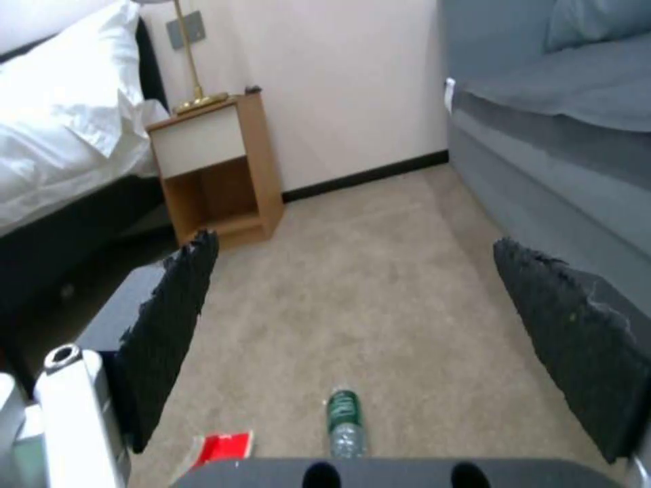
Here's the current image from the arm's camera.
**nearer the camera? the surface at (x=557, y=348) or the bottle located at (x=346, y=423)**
The surface at (x=557, y=348)

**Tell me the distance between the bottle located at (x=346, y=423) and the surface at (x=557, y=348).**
About 17.3 inches

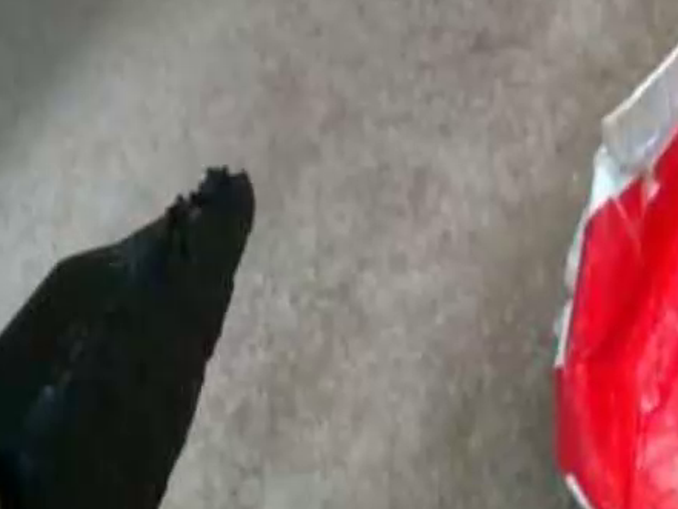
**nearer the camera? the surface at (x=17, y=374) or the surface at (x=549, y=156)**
The surface at (x=17, y=374)

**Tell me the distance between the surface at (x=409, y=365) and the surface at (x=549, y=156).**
About 2.4 inches

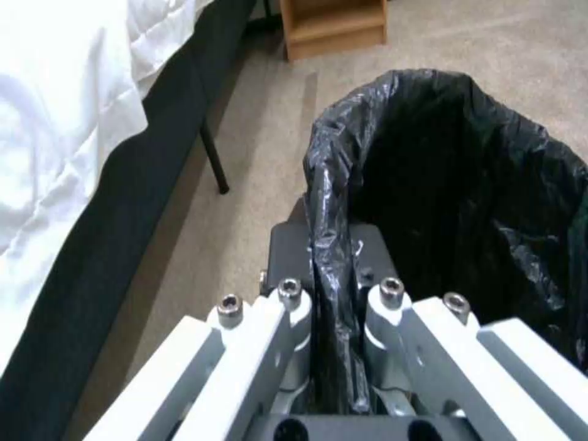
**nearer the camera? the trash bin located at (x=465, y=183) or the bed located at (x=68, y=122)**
The trash bin

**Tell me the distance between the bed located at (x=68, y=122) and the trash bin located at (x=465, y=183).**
About 13.1 inches

